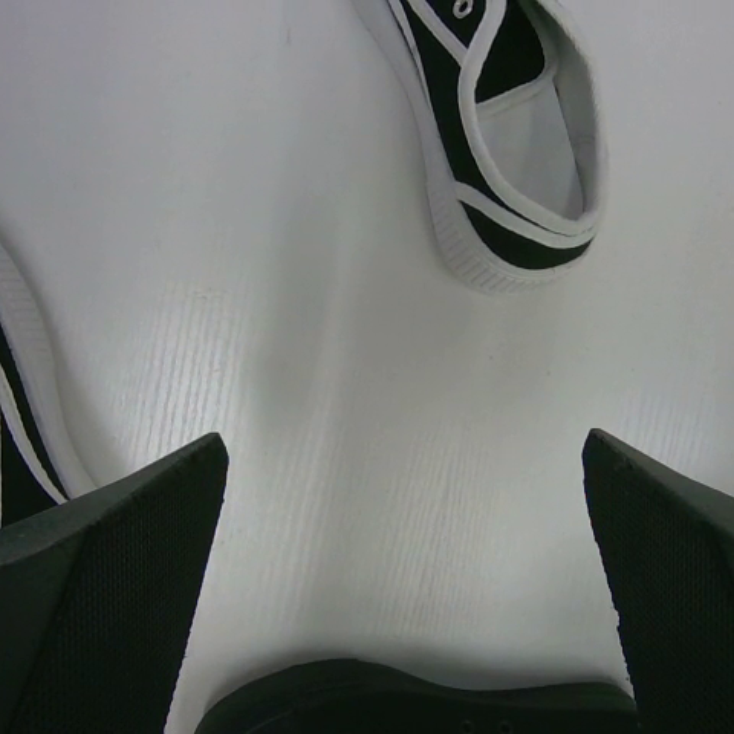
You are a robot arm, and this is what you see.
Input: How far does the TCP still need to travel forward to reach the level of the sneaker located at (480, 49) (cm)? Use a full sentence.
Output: The approach-axis offset between the TCP and the sneaker located at (480, 49) is 15 centimeters.
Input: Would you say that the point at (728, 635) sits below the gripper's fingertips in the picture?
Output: Yes.
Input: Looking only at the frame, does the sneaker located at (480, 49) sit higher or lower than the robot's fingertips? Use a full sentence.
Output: In the frame, the sneaker located at (480, 49) appears higher than the robot's fingertips.
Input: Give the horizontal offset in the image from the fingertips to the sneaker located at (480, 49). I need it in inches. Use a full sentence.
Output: The arm's lateral step to align the jaws with the sneaker located at (480, 49) is 1 inch right.
